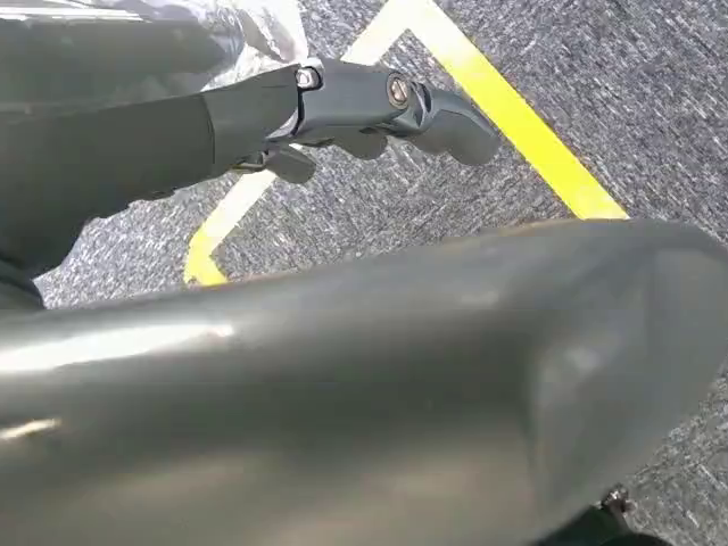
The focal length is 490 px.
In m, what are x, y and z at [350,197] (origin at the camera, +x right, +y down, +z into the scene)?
(-0.012, -0.071, 0.459)

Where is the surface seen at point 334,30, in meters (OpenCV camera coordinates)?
(-0.027, -0.225, 0.451)

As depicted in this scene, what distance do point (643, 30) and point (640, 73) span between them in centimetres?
3.2

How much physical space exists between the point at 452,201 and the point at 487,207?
31 mm

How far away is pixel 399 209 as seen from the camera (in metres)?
0.45

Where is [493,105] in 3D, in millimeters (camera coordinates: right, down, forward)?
(109, -142, 410)

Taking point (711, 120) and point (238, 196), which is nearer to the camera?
point (711, 120)

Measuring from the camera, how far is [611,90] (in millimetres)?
379

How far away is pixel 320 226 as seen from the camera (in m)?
0.47

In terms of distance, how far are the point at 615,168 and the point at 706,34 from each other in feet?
0.37

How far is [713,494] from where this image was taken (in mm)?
375

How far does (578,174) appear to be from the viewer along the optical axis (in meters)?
0.39

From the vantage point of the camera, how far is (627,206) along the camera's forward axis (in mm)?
381

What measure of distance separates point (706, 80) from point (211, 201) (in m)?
0.45

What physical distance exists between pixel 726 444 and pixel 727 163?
21.6 centimetres

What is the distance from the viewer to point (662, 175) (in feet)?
1.22

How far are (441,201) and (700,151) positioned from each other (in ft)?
0.66

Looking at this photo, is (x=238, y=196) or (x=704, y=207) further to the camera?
(x=238, y=196)

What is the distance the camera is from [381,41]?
0.44 meters

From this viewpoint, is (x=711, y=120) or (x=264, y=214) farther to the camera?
(x=264, y=214)

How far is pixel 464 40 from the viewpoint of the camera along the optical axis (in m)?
0.41
